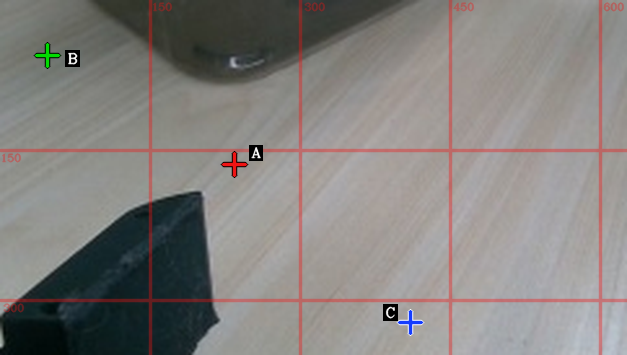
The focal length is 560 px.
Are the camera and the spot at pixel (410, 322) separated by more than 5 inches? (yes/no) Yes
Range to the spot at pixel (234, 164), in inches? 8.1 inches
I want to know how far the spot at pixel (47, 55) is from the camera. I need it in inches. 9.5 inches
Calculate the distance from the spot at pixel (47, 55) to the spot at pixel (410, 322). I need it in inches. 7.0 inches
